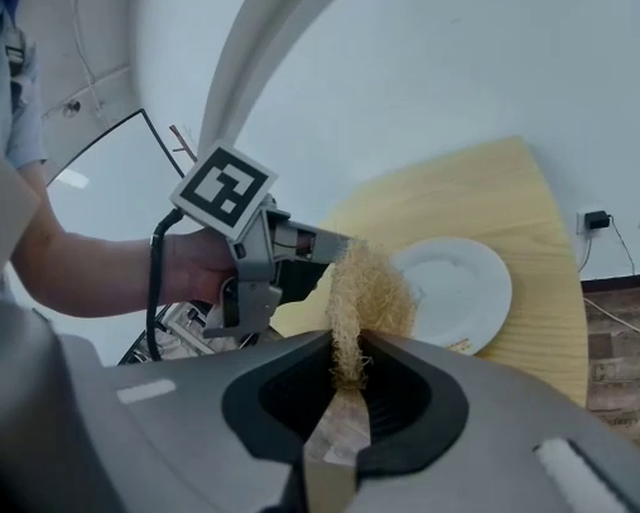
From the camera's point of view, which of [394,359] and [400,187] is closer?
[394,359]

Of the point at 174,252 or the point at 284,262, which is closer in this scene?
the point at 174,252

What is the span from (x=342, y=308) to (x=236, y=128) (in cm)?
128.1

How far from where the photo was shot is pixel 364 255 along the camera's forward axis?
116mm

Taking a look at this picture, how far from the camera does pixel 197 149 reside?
3.708 feet

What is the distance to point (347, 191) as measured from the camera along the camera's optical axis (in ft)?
2.659

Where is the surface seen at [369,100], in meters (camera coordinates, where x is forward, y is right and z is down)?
(0.463, 0.137, -0.479)

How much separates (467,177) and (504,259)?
8.89 inches

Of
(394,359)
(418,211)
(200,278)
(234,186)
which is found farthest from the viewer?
(418,211)

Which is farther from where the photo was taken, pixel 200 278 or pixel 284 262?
pixel 284 262

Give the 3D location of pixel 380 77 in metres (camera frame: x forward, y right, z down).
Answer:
(0.392, 0.155, -0.508)

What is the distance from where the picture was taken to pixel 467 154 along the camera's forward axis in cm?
34.3

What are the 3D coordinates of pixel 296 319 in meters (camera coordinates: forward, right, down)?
(0.287, -0.037, 0.094)

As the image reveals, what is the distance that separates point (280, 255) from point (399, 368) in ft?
0.448

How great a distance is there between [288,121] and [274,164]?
0.309 metres

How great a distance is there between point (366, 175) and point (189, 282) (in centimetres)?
68.4

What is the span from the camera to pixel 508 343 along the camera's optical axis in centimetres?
9.7

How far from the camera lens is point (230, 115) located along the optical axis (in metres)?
0.926

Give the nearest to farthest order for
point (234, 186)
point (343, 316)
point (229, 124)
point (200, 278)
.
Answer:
point (343, 316)
point (234, 186)
point (200, 278)
point (229, 124)

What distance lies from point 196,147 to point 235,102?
19.78 inches

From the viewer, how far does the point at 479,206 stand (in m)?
0.202

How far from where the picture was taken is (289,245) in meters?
0.178

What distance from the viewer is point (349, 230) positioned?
0.407 m
